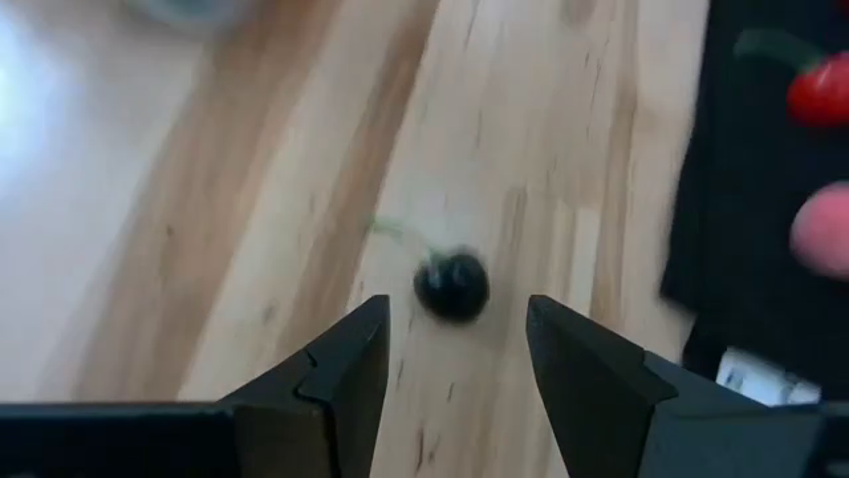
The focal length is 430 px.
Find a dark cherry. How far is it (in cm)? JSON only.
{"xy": [453, 280], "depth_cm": 14.9}
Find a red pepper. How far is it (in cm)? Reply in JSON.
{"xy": [817, 93], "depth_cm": 18.6}
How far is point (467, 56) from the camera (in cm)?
19.6
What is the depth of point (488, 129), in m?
0.185
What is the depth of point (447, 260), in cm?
15.8
